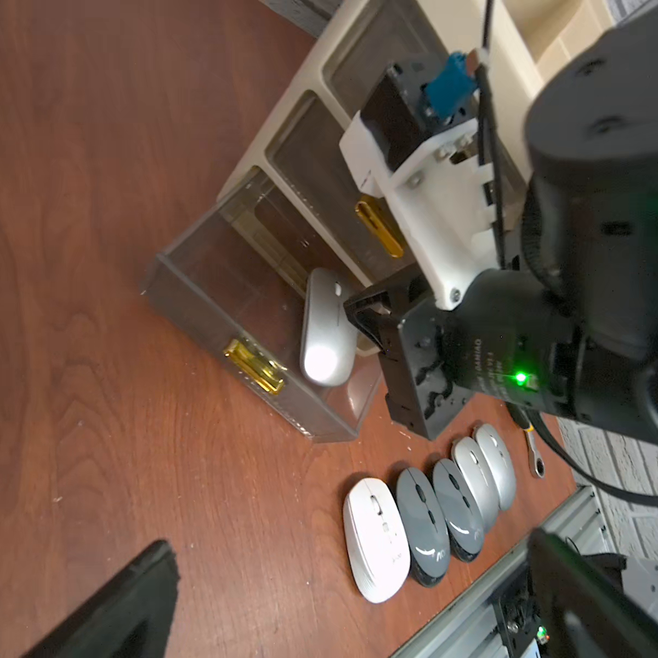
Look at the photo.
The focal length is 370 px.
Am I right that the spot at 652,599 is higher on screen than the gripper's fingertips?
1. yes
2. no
2
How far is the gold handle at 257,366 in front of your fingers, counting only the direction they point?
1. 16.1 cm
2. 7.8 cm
1
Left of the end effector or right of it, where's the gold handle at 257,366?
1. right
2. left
2
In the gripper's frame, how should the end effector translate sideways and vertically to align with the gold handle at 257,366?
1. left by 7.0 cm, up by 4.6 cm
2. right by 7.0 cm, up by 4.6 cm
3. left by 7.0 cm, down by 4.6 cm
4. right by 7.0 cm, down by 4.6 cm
3
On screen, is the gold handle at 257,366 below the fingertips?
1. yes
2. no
2
